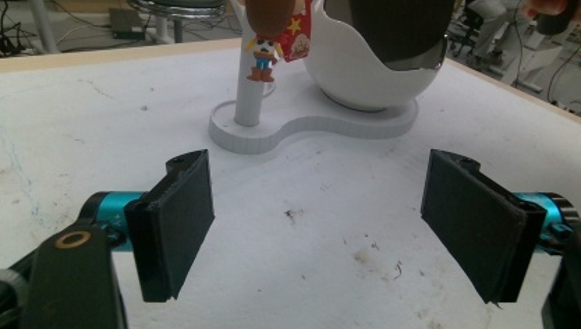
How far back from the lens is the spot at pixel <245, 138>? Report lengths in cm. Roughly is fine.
about 23 cm
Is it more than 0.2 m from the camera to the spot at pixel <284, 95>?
yes
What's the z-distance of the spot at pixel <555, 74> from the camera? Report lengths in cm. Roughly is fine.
about 274 cm
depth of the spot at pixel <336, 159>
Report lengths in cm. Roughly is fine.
about 25 cm
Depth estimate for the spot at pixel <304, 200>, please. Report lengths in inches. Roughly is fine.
about 8 in
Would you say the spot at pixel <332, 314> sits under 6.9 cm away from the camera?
no
